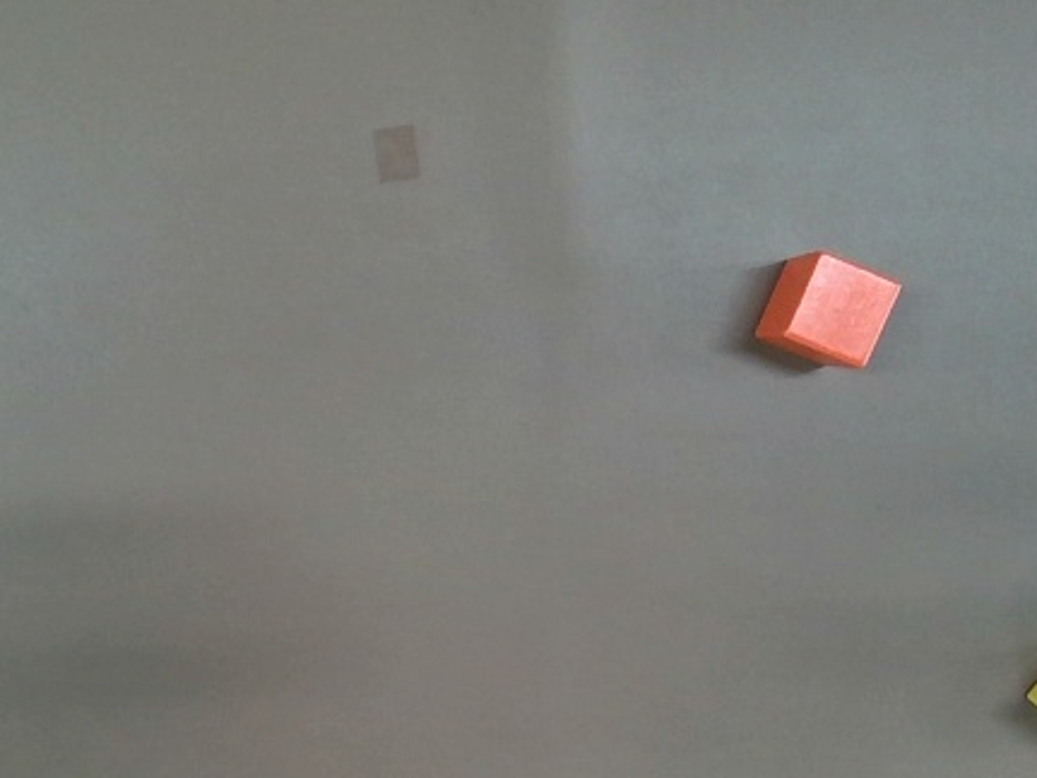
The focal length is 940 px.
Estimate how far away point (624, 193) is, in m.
0.532
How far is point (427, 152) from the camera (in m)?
0.529
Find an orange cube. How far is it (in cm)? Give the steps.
Pixel: (828, 307)
Edge pixels: (776, 288), (880, 331)
Span in the image = √((880 − 776)² + (331 − 288)²) = 113 px
True span ≈ 5.9 cm
Distance from the camera = focal length × true span / span in the image = 940 × 5.9 / 113 = 49.1 cm
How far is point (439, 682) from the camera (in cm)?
58.2
